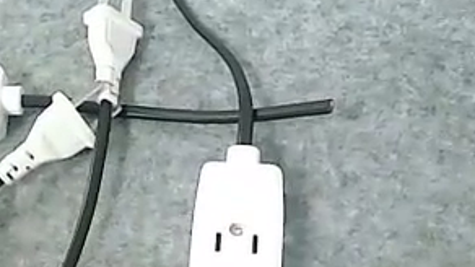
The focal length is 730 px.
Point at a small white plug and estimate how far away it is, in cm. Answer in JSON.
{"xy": [114, 33], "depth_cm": 29.3}
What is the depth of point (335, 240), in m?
0.254
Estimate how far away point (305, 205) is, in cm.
26.1
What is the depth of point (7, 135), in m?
0.297
